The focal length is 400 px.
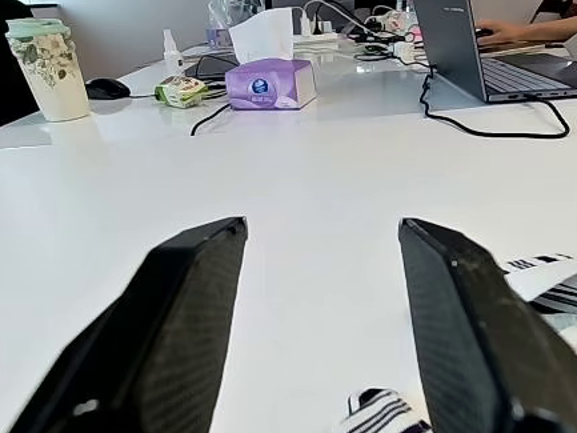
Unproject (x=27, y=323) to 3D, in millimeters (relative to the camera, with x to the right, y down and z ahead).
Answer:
(-155, 64, 262)

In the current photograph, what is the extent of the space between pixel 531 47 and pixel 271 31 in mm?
699

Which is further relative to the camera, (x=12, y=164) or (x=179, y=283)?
(x=12, y=164)

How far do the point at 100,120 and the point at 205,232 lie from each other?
687 mm

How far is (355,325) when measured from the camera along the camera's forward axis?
0.214 meters

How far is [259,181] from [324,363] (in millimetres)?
237

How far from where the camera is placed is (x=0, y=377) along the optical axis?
22.6cm

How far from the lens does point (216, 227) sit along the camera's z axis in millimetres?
91

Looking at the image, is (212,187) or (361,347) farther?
(212,187)

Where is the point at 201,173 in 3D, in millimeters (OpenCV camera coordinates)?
(-90, -45, 439)

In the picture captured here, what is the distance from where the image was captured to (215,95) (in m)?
0.766

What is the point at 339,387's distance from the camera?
0.598ft

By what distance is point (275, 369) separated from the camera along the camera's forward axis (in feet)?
0.650

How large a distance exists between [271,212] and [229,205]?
0.043 m

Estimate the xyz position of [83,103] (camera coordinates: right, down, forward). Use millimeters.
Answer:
(-335, -187, 710)

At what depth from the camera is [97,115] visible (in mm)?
733

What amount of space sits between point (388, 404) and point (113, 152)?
0.482 metres

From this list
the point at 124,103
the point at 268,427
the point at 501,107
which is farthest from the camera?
the point at 124,103

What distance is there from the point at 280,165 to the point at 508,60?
0.652 meters

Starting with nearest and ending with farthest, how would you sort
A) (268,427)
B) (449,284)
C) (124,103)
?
(449,284)
(268,427)
(124,103)

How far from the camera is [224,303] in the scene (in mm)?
88

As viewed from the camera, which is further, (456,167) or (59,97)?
(59,97)

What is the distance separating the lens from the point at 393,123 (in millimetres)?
520
